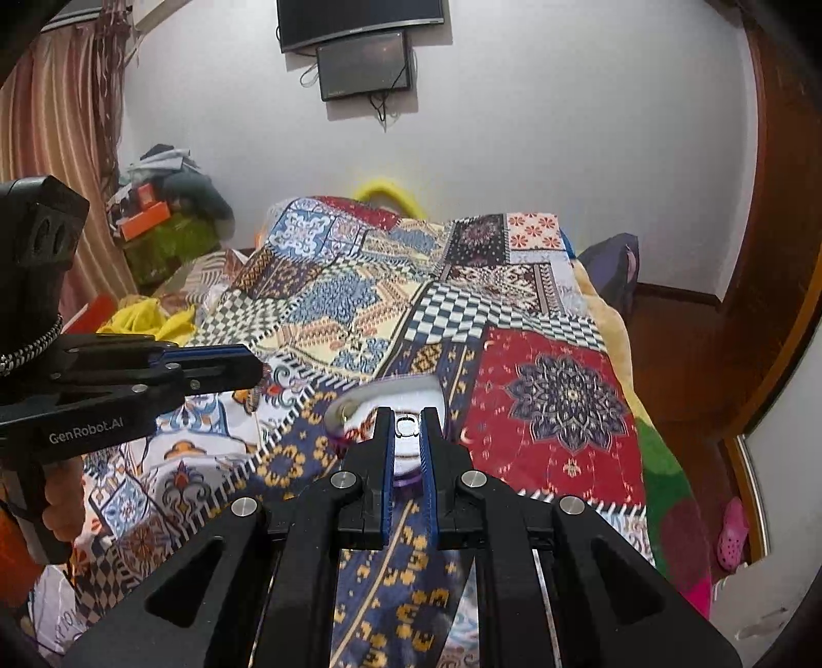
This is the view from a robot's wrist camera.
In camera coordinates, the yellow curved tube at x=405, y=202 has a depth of 1.353 m.
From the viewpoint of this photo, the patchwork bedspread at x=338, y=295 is 0.426 m away.
